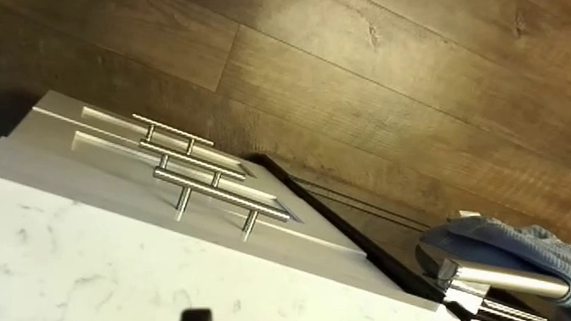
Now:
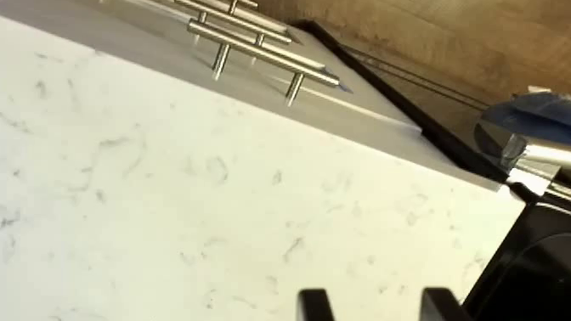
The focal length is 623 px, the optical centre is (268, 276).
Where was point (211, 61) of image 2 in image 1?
[174, 201]
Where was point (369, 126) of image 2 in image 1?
[318, 255]
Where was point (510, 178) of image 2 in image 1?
[446, 298]
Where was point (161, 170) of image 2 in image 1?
[131, 302]
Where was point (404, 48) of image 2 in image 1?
[348, 176]
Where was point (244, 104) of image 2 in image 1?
[206, 242]
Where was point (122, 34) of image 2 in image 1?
[94, 182]
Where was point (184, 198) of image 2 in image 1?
out of view
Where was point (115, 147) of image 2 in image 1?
[89, 283]
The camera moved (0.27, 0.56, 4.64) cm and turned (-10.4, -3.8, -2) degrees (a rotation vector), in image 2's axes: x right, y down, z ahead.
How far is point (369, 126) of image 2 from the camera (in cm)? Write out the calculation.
In image 1: (318, 255)
Lens distortion: small
Corrected for the turn = (318, 255) rotated by (10.4, 3.8, 2) degrees = (364, 142)
Parallax in y = 142 − 126 = 16 px
Pixels from centre = 142 − 276 = -134 px
Depth = (focal length × move down − pixels from centre × move ahead) ÷ parallax = (623 × 0.56 − (-134) × 4.64) ÷ 16 = (348.88 − (-621.76)) ÷ 16 = 970.64 ÷ 16 = 60.7 cm
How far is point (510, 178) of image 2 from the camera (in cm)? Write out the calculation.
In image 1: (446, 298)
Lens distortion: small
Corrected for the turn = (446, 298) rotated by (10.4, 3.8, 2) degrees = (495, 191)
Parallax in x = 495 − 510 = -15 px
Pixels from centre = 495 − 268 = 227 px
Depth = (focal length × move right − pixels from centre × move ahead) ÷ parallax = (623 × 0.27 − 227 × 4.64) ÷ (-15) = (168.21 − 1053.28) ÷ (-15) = -885.07 ÷ (-15) = 59.0 cm
